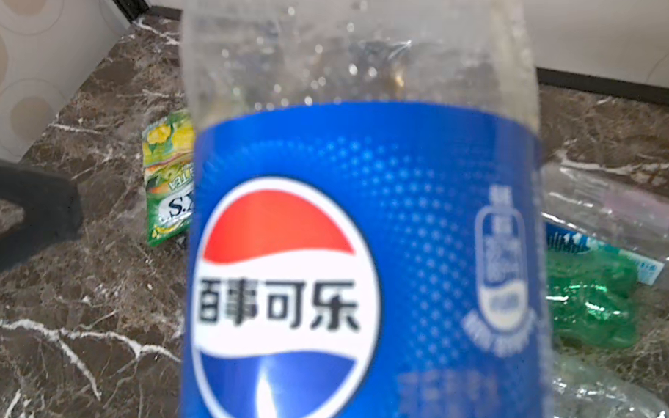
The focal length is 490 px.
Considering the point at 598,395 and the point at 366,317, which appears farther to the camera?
the point at 598,395

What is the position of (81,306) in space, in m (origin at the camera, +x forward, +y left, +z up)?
(0.517, 0.247, -0.089)

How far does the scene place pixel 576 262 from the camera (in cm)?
33.1

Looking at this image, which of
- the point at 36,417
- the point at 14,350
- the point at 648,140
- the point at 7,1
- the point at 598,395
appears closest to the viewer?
the point at 598,395

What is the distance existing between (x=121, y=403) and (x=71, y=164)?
300mm

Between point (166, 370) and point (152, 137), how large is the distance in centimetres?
23.5

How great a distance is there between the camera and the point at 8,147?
0.70 meters

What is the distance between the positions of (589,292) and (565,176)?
94 millimetres

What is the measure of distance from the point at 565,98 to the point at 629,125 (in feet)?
0.20

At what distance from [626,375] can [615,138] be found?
196 millimetres

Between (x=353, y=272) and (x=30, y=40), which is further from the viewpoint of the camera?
(x=30, y=40)

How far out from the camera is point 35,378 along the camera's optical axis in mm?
493

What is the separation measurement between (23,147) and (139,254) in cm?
32.5

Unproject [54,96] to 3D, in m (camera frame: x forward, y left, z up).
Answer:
(0.737, 0.400, 0.155)

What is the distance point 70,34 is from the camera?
732 mm

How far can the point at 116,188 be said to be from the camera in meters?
0.58

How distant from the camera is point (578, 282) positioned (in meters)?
0.32

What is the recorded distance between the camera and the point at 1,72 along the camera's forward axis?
66.8cm

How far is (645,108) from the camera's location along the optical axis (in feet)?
1.42

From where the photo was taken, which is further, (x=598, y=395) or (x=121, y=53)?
(x=121, y=53)

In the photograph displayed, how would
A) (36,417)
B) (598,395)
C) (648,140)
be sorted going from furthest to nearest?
(36,417)
(648,140)
(598,395)

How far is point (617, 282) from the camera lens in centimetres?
31.6

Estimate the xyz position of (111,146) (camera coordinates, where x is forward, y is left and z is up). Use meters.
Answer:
(0.618, 0.267, 0.073)
